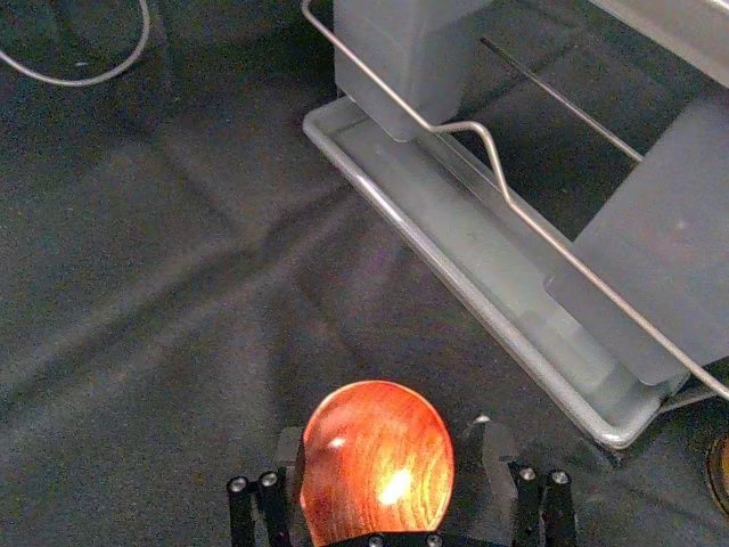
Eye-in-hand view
Tell me the distance from the viewpoint to pixel x=654, y=381.
(A) 8.4 cm
(B) 17.0 cm
(C) 12.0 cm
(B)
How far do you reckon pixel x=80, y=287 is from pixel x=586, y=43?
(A) 39.3 cm
(B) 24.1 cm
(C) 14.8 cm
(A)
So how far away from us is pixel x=586, y=43 in this picture?
(A) 35.2 cm
(B) 244.5 cm
(C) 128.2 cm
(D) 67.2 cm
(A)
Give the 3D distance separating pixel x=142, y=445 and pixel x=84, y=446.
(A) 1.1 cm
(B) 2.5 cm
(B)
How far does pixel x=84, y=446 lie from the point of view of this shot?
(A) 179.1 cm
(B) 40.5 cm
(C) 19.3 cm
(D) 85.2 cm
(C)
Between pixel x=189, y=247 and pixel x=654, y=381, how far is it?
(A) 38.7 cm
(B) 12.9 cm
(C) 22.3 cm
(C)
From this vantage point, how far off is pixel x=699, y=29?
(A) 5.0 cm
(B) 9.3 cm
(B)
